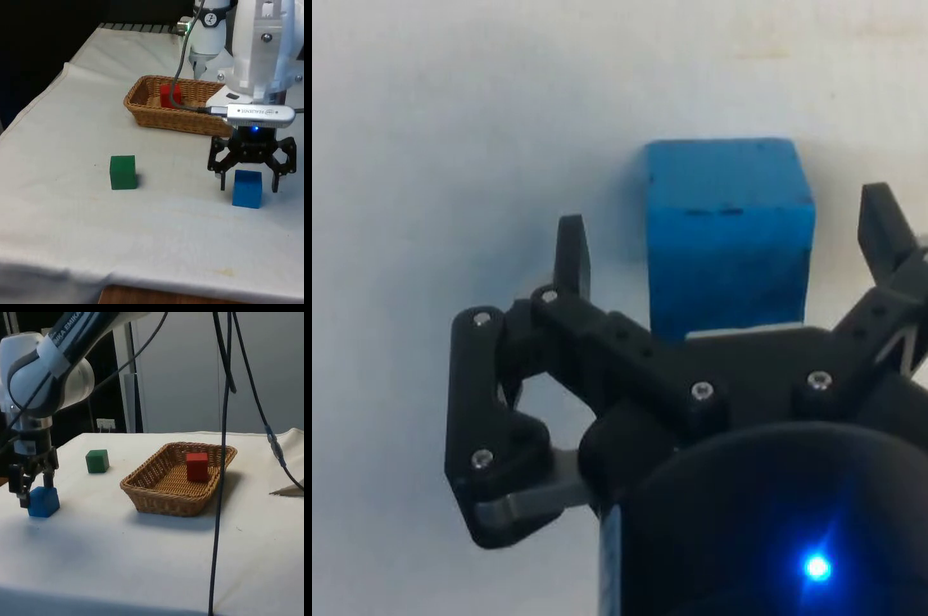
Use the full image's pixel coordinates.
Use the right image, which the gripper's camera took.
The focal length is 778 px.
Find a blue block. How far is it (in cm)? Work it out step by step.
Position in the image: (728, 232)
Opposite edges: (645, 239), (813, 235)
Apparent span = sqrt((813 - 645)**2 + (239 - 235)**2) = 168 px
True span ~ 4.7 cm
Distance = focal length * true span / apparent span = 778 * 4.7 / 168 = 21.8 cm
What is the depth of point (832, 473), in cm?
11.2
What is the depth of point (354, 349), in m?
0.327
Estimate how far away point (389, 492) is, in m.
0.377
